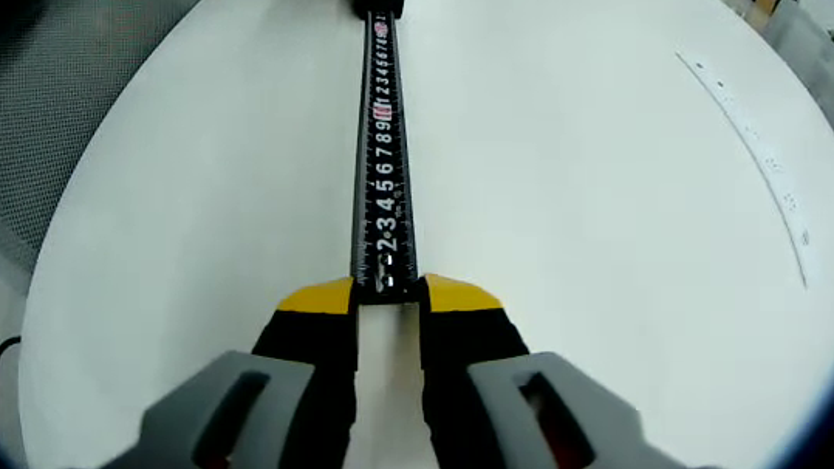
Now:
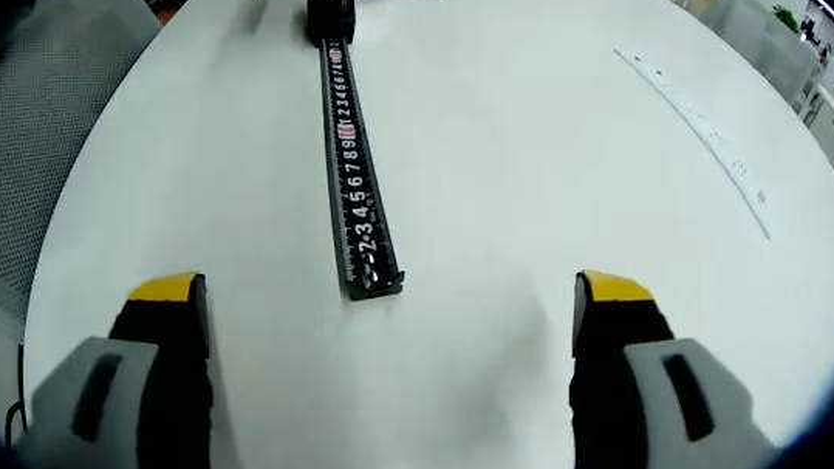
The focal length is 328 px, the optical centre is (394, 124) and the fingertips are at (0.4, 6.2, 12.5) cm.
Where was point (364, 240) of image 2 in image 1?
[384, 237]
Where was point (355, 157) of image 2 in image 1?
[388, 141]
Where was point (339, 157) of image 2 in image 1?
[371, 139]
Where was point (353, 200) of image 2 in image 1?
[379, 189]
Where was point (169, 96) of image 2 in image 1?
[204, 64]
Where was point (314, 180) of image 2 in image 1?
[342, 164]
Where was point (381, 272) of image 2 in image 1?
[398, 276]
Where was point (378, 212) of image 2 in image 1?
[405, 207]
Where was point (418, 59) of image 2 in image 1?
[470, 41]
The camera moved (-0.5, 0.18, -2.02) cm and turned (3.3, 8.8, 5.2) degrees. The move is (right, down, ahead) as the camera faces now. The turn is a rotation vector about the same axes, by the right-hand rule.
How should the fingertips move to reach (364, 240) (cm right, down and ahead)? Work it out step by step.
Same point in image 1: (384, 237)
Lens distortion: small
Without the rotation = (384, 237) rotated by (-3.3, -8.8, -5.2) degrees = (344, 263)
Disparity in y = 263 - 240 = 23 px
Pixels from centre = 263 - 124 = 139 px
Depth = (focal length * move down - pixels from centre * move ahead) / disparity = (328 * 0.18 - 139 * (-2.02)) / 23 = (59.04 - (-280.78)) / 23 = 339.82 / 23 = 14.8 cm
Right of the camera ≈ -1.4 cm
Down from the camera ≈ 5.5 cm
From the fingertips = (right, down, depth) - fingertips = (-1.4, 5.5, 14.8) - (0.4, 6.2, 12.5) = (-1.8, -0.7, 2.3) cm
Between the fingers? no
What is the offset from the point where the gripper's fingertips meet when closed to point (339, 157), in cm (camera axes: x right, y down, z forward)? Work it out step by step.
Same point in image 1: (371, 139)
Lens distortion: small
Without the rotation = (371, 139) rotated by (-3.3, -8.8, -5.2) degrees = (322, 163)
Disparity in x = 322 - 339 = -17 px
Pixels from centre = 322 - 394 = -72 px
Depth = (focal length * move right - pixels from centre * move ahead) / disparity = (328 * (-0.5) - (-72) * (-2.02)) / (-17) = (-164 - 145.44) / (-17) = -309.44 / (-17) = 18.2 cm
Right of the camera = (x - centre x) * depth / focal length = (339 - 394) * 18.2 / 328 = -3.1 cm
Down from the camera = (y - centre y) * depth / focal length = (157 - 124) * 18.2 / 328 = 1.8 cm
From the fingertips = (right, down, depth) - fingertips = (-3.1, 1.8, 18.2) - (0.4, 6.2, 12.5) = (-3.5, -4.4, 5.7) cm
Between the fingers? no
